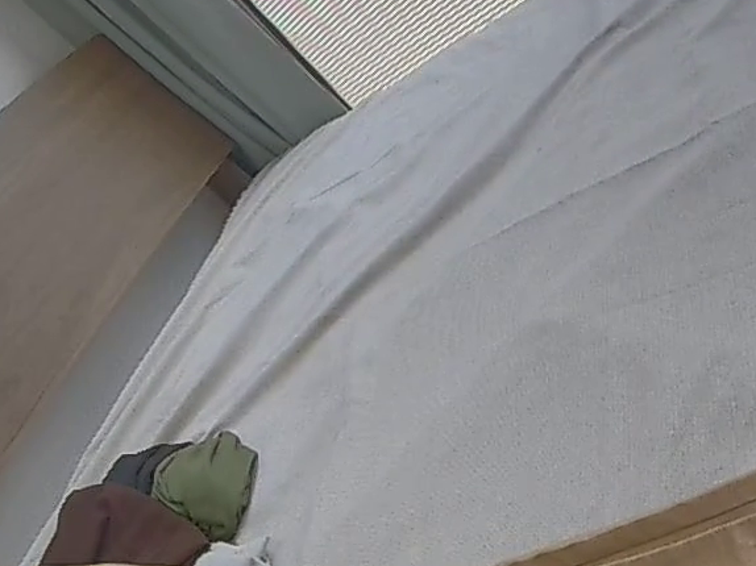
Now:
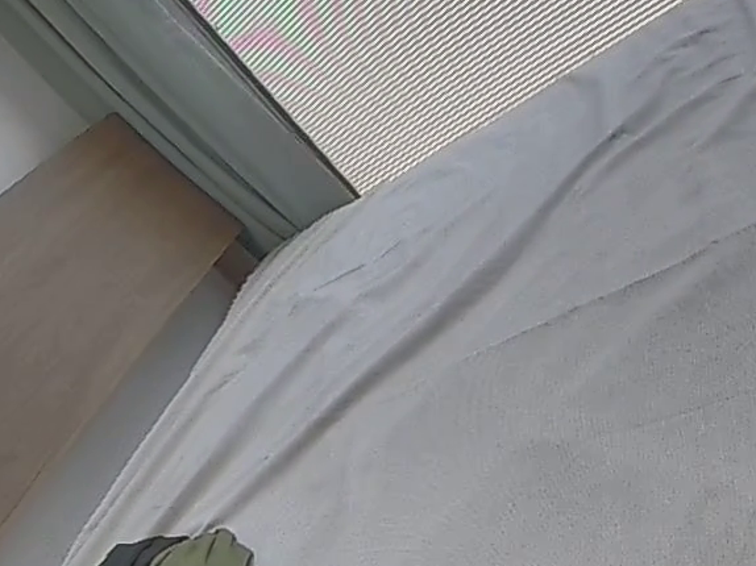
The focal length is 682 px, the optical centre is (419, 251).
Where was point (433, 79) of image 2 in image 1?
out of view
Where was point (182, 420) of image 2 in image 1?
[181, 335]
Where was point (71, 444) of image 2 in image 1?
[72, 365]
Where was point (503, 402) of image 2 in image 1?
[504, 288]
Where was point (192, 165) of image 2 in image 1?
[182, 83]
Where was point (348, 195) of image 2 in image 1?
[340, 107]
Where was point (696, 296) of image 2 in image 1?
[696, 176]
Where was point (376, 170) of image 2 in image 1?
[367, 82]
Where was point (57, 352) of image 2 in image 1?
[53, 274]
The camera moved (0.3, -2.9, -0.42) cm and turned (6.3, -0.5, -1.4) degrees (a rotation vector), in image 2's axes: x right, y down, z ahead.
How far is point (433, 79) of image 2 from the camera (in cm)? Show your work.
Match in image 1: out of view, so can't triangulate
Depth by eye ≈ 130.7 cm
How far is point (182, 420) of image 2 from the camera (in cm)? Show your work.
Match in image 1: (181, 335)
Lens distortion: too large to triangulate
Depth by eye ≈ 102.0 cm
